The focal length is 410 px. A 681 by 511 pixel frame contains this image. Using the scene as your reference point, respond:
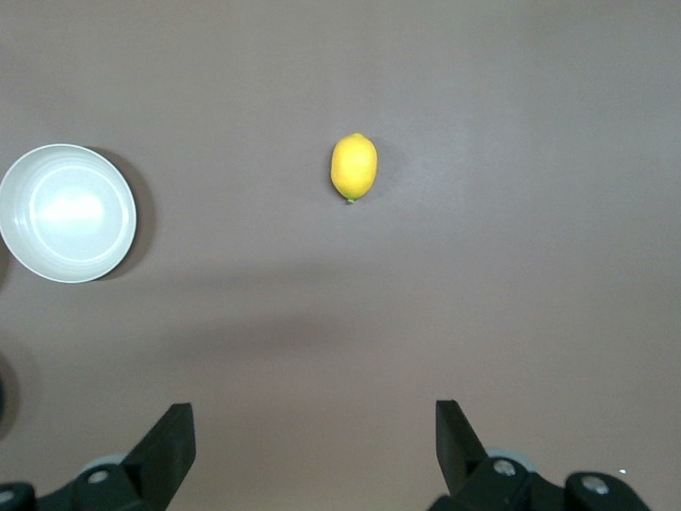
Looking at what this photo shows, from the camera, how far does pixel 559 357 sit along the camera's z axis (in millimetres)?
627

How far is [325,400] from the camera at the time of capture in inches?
25.08

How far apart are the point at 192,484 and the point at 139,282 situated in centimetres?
33.4

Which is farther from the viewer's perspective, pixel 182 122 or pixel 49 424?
pixel 49 424

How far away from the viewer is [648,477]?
2.127 ft

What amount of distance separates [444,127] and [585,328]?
1.219 feet

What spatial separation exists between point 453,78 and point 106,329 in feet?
2.086

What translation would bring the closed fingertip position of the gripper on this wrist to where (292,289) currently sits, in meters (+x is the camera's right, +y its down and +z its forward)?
(-0.065, -0.012, 0.453)

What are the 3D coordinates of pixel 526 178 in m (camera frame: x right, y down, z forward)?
(0.266, -0.115, 0.596)

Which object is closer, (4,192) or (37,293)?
(4,192)

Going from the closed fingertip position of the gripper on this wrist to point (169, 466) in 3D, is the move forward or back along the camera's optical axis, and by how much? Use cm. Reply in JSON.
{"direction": "back", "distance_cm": 3.7}

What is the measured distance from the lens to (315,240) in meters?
0.609

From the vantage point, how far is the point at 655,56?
1.886 feet

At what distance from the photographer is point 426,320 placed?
24.46 inches

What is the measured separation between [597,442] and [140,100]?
0.864 metres

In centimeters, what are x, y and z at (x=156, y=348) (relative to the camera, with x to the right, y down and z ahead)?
(-28.6, 14.0, 62.9)

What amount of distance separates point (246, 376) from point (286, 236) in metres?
0.225

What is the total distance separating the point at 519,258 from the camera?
0.609 m

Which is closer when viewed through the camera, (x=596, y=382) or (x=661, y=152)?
(x=661, y=152)

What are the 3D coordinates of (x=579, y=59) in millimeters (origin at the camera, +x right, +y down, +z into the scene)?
(334, -280, 576)

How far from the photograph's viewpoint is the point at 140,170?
1.963 feet

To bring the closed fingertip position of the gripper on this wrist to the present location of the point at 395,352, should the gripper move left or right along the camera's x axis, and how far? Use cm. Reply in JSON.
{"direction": "right", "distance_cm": 9.0}

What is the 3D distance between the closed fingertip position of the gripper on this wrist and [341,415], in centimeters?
51.1

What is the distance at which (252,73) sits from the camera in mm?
582

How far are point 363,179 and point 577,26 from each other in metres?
0.374
